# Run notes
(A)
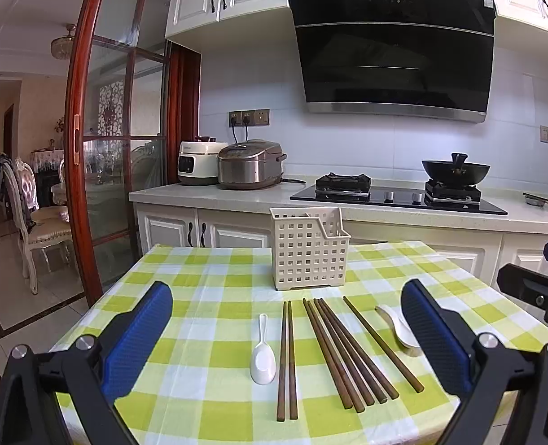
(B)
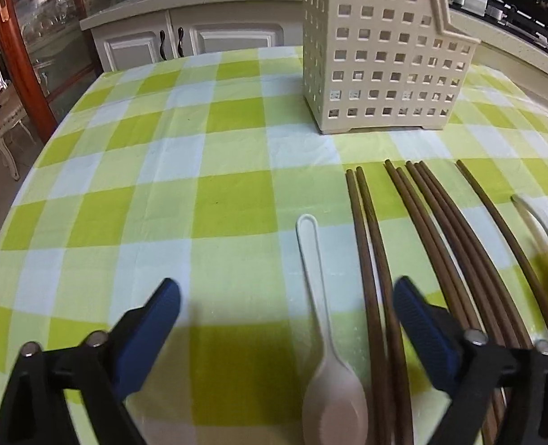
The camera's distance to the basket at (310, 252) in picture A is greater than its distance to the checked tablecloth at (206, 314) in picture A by 0.07 metres.
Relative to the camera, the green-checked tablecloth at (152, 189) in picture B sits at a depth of 0.21 metres.
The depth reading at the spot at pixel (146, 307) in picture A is 0.10 metres.
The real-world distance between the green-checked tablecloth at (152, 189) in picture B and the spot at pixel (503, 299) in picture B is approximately 0.27 metres.
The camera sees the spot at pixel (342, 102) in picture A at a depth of 1.20 metres.
